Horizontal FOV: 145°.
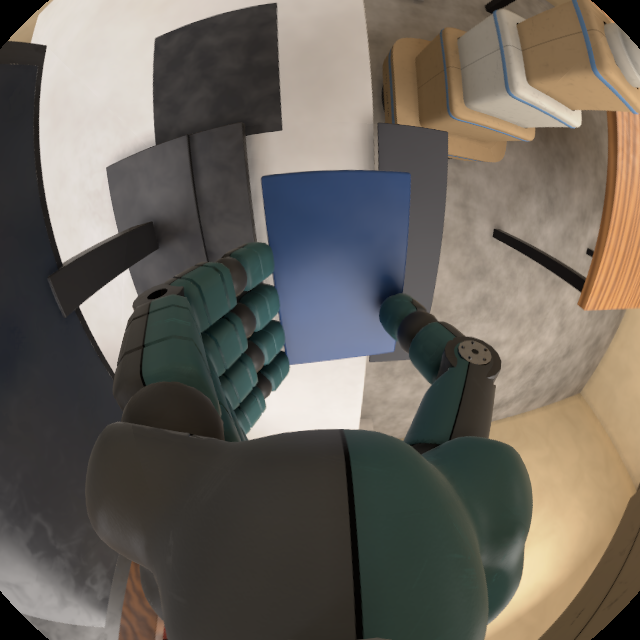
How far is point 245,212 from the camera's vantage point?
1.134 ft

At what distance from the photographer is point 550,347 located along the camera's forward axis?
5.015ft

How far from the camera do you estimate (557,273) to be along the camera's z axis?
0.663 meters

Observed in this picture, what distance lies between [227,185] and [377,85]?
977mm

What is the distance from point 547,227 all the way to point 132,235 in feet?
6.089

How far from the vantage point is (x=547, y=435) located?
1.720 m

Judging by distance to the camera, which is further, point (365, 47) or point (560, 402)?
point (560, 402)

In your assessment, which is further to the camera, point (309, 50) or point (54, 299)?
point (309, 50)

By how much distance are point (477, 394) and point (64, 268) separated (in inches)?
14.13

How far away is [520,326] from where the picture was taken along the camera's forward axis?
55.34 inches

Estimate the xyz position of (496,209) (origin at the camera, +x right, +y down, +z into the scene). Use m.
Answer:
(0.919, -0.575, 1.004)

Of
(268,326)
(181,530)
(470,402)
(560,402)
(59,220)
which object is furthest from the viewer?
(560,402)

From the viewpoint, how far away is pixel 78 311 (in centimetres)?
19.8

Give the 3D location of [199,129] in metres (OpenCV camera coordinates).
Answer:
(-0.188, -0.298, 0.284)

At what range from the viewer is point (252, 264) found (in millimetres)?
131

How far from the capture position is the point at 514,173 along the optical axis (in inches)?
34.73

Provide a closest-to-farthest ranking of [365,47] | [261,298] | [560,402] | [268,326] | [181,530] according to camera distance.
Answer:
1. [181,530]
2. [261,298]
3. [268,326]
4. [365,47]
5. [560,402]

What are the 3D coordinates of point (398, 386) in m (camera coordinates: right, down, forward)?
(0.552, 0.468, 1.679)

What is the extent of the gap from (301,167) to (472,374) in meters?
0.357

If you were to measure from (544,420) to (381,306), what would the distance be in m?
3.223

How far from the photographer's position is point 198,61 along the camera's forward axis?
213 mm

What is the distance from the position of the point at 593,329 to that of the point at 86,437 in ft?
10.592
